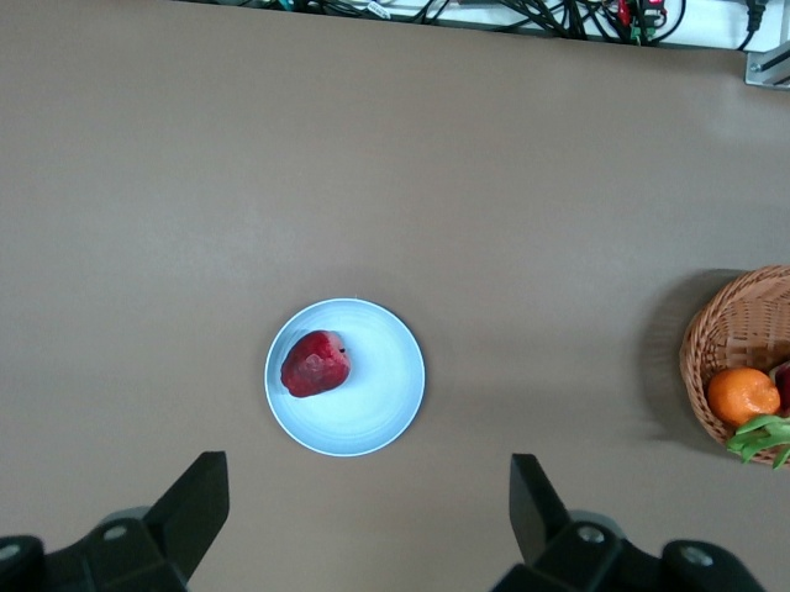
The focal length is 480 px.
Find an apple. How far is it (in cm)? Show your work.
Position in the image: (315, 365)
Edges: (282, 378), (343, 350)
Apparent size = √((343 − 282)² + (378 − 350)²) = 67 px
Physical size ≈ 7.9 cm
Depth = focal length × physical size / apparent size = 480 × 7.9 / 67 = 56.6 cm
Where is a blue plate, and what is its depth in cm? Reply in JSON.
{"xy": [358, 419], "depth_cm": 61.0}
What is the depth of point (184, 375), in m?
0.608
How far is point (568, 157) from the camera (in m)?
0.627
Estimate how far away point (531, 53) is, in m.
0.623
